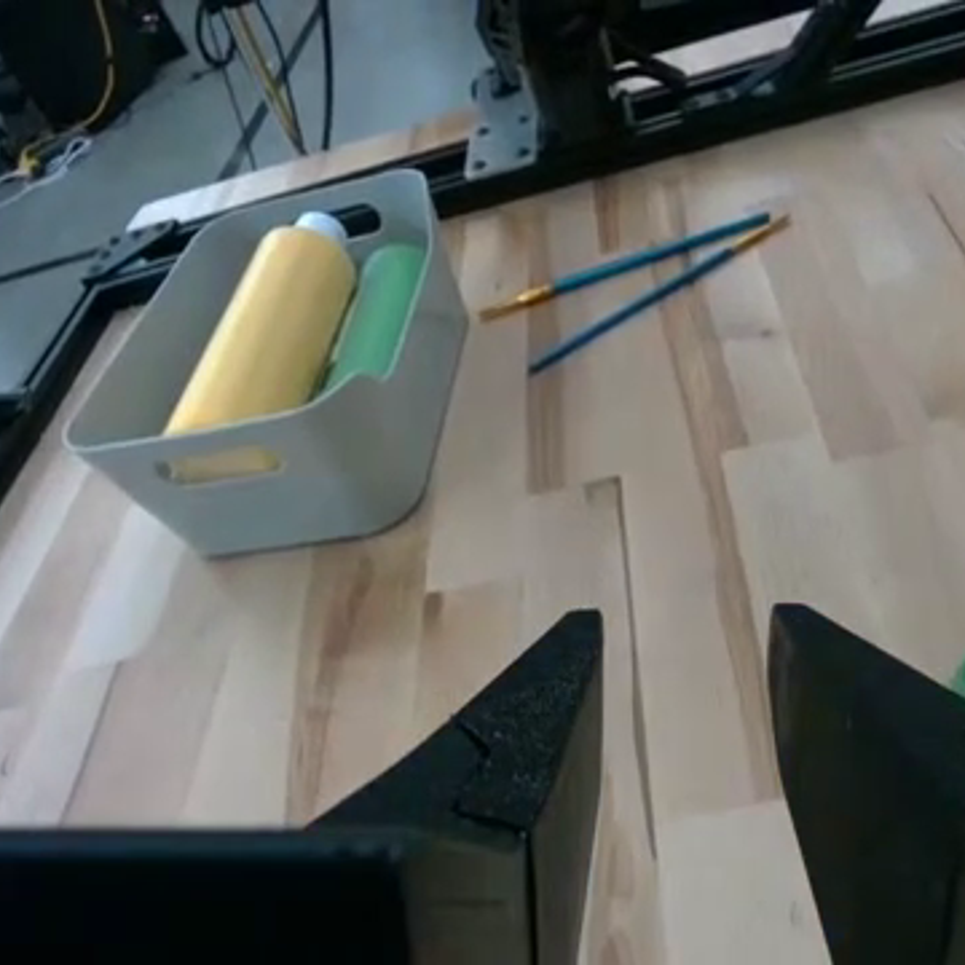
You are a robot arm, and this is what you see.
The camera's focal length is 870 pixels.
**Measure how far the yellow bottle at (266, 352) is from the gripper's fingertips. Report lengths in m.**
0.329 m

